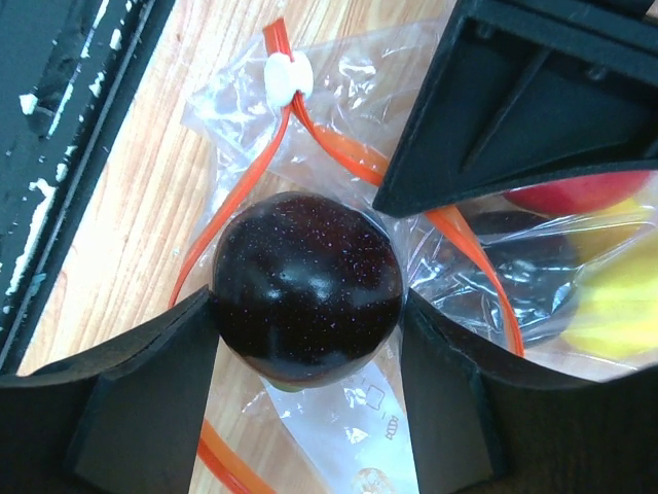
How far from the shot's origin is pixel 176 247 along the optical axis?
0.178m

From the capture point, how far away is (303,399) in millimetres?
199

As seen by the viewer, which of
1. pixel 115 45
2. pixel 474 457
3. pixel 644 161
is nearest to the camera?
pixel 474 457

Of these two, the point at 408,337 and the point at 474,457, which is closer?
the point at 474,457

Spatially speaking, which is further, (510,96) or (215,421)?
(215,421)

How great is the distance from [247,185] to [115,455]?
11.8 cm

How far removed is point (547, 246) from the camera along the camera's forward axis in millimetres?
202

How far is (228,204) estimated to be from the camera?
17.1 centimetres

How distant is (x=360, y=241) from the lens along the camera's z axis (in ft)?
0.417

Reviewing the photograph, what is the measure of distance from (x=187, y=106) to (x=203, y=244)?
0.060 m

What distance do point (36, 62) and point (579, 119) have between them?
0.194 meters

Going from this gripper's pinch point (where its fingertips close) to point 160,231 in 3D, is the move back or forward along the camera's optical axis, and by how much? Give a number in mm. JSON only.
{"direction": "forward", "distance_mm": 26}

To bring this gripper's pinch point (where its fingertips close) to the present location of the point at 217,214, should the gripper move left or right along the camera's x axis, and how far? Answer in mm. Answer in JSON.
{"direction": "left", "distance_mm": 41}

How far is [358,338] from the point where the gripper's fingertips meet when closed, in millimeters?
32

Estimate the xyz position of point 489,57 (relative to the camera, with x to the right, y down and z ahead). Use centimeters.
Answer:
(4.5, -5.2, 10.9)

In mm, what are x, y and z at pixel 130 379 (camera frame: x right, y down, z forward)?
(-37, 25, 74)

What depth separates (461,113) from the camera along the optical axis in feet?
0.400

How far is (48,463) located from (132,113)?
146 mm

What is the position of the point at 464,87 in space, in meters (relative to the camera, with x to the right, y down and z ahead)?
(0.041, -0.046, 0.117)

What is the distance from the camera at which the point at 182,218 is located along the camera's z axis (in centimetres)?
17.7

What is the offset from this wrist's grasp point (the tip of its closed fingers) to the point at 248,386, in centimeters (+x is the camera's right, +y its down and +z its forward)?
(-3.1, 5.0, 4.5)

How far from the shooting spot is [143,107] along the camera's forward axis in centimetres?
16.8

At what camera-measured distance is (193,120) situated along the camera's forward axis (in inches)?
6.82

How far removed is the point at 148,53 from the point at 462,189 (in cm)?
13.9

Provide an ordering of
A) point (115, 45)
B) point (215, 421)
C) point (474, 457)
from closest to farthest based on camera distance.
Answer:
point (474, 457) → point (115, 45) → point (215, 421)

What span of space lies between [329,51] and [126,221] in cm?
11.9
